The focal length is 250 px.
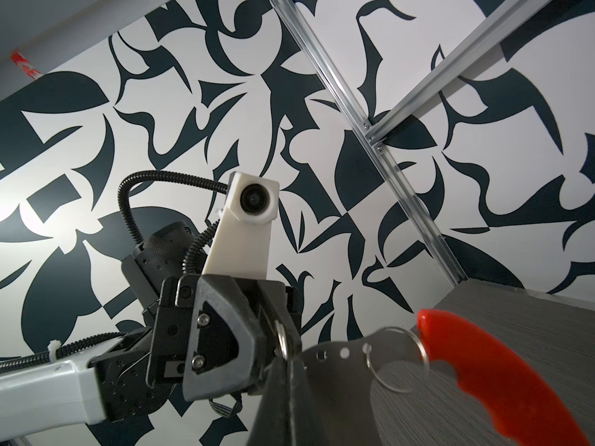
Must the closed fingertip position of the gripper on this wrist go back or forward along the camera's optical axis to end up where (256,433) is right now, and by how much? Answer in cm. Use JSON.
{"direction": "back", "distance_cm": 3.4}

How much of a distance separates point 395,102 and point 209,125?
1.392ft

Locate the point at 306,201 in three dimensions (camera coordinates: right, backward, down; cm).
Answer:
(2.0, -63.6, -5.1)

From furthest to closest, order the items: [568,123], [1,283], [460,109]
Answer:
[1,283] → [460,109] → [568,123]

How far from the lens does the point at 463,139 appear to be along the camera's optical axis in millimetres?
454

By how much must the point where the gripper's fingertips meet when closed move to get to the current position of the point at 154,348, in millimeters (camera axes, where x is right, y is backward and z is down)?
(-86, -60, 22)

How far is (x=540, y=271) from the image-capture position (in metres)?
0.470

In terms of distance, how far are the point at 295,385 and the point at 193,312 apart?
0.308 ft

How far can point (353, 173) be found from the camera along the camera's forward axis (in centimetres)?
65.9

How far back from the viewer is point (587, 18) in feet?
0.873

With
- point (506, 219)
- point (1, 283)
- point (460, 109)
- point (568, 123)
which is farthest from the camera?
point (1, 283)

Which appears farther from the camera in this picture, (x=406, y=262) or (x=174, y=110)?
(x=406, y=262)

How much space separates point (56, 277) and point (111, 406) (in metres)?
0.494

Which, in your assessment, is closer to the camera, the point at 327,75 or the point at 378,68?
the point at 378,68

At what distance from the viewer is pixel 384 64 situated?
1.650ft

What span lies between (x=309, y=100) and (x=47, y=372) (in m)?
0.656

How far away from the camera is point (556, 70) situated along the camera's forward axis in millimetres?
306

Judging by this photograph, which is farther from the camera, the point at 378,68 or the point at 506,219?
the point at 378,68

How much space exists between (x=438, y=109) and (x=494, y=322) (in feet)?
1.245

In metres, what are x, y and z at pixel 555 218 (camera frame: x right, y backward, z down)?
(0.399, -0.401, -0.006)

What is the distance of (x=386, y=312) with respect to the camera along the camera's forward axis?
0.659 metres

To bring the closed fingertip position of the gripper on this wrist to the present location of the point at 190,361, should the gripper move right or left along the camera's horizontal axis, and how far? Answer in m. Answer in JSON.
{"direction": "left", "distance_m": 0.057}

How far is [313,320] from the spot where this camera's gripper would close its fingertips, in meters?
0.566

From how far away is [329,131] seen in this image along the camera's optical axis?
0.653 m

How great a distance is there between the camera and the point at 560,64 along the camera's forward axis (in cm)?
30.0

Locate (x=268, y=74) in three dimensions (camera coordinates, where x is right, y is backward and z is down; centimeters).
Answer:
(-7.5, -63.2, -35.1)

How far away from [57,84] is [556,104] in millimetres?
908
